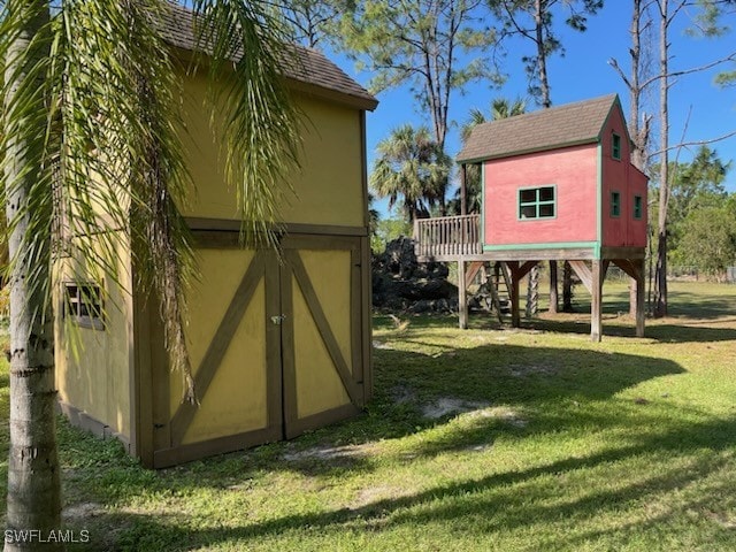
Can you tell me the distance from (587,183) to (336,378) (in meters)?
8.57

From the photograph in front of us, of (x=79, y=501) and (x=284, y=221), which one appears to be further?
(x=284, y=221)

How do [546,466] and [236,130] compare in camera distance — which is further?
[546,466]

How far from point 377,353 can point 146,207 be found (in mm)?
8272

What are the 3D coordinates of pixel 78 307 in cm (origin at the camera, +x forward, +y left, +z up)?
(541, 304, -33)

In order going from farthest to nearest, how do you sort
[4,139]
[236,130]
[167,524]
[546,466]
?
[546,466]
[167,524]
[236,130]
[4,139]

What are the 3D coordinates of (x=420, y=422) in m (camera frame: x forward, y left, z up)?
(6.04, -0.61, -1.72)

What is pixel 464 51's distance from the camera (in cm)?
2369

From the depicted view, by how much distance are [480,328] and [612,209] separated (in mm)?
4691

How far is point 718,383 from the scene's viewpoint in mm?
7613

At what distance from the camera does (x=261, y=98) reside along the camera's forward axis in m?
2.71

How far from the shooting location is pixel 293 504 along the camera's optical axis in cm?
396

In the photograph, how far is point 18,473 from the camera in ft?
8.80

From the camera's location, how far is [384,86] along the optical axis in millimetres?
24516

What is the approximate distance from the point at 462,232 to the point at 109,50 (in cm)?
1270

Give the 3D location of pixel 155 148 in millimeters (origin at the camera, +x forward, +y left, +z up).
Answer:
(2725, 1124, 673)

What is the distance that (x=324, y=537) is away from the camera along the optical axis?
11.3ft

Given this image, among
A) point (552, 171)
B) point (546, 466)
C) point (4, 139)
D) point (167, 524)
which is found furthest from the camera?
point (552, 171)

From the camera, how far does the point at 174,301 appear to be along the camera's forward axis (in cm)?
295

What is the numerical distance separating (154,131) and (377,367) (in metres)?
6.86

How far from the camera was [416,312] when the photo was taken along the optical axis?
18.3 metres

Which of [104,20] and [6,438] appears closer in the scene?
[104,20]

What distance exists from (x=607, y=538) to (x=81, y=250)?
3.48 meters
